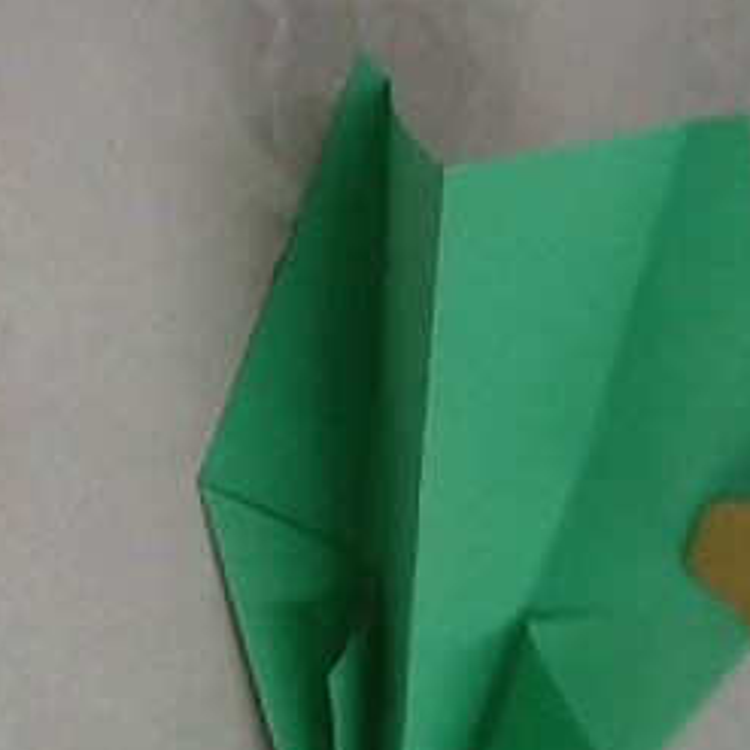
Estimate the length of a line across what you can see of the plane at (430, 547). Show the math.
Actual span ≈ 10.2 cm
Edge pixels: (207, 515), (700, 587)
Span in pixels = √((700 − 207)² + (587 − 515)²) = 498 px
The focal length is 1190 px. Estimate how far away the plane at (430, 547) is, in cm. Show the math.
Depth = focal length × actual span / span in pixels = 1190 × 10.2 / 498 = 24.4 cm
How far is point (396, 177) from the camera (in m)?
0.248
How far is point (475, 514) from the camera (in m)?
0.224
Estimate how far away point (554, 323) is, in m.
0.227
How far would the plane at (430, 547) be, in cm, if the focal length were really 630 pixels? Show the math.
Depth = focal length × actual span / span in pixels = 630 × 10.2 / 498 = 12.9 cm
